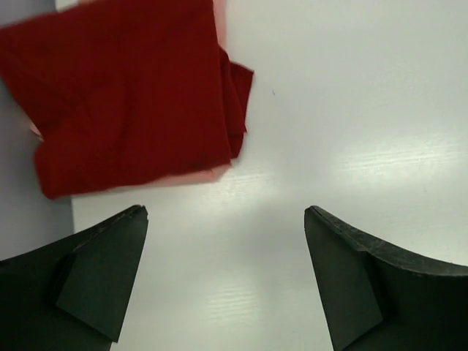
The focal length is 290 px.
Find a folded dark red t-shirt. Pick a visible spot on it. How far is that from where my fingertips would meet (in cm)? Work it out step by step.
Where the fingertips would meet: pixel (224, 210), depth ≈ 14.9 cm
Folded dark red t-shirt: pixel (132, 96), depth ≈ 31.2 cm
Forward = object depth - fingertip depth = 31.2 - 14.9 = 16.3 cm
Right of the fingertips ≈ -10.7 cm
Down from the fingertips ≈ -10.8 cm
Distance = sqrt(forward^2 + right^2 + down^2) = sqrt(16.3^2 + (-10.7)^2 + (-10.8)^2) = 22.3 cm
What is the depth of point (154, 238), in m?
0.359
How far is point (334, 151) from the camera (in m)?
0.348
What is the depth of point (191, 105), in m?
0.305
